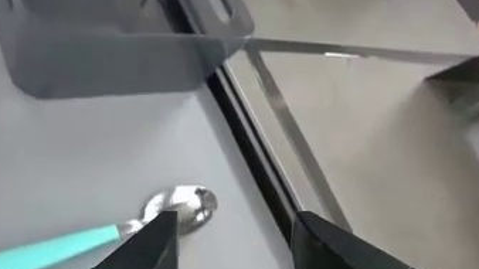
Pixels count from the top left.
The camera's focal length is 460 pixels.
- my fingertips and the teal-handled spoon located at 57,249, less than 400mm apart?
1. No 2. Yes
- 2
